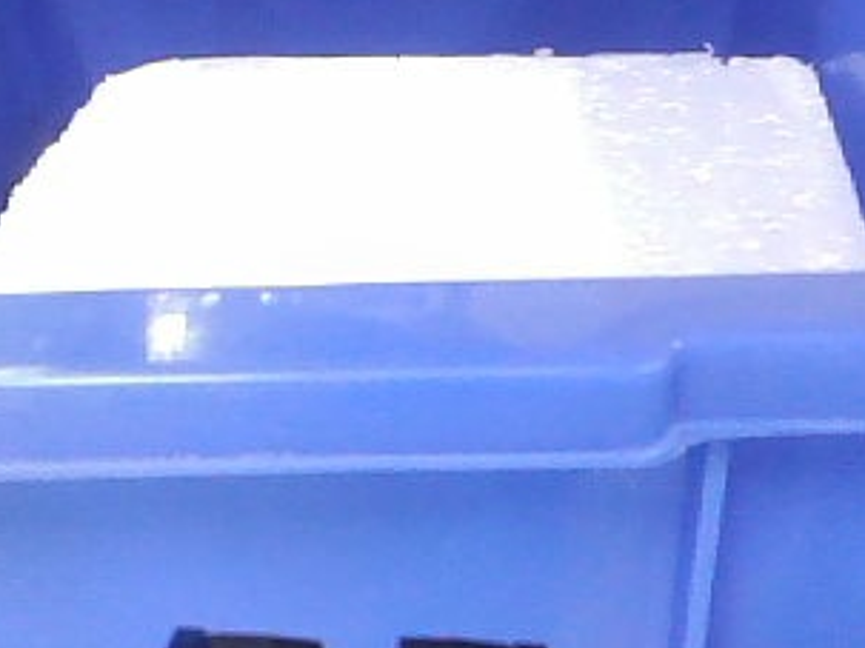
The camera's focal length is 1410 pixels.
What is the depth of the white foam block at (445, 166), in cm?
42.0
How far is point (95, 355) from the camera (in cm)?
16.9
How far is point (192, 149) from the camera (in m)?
0.457
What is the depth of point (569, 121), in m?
0.433
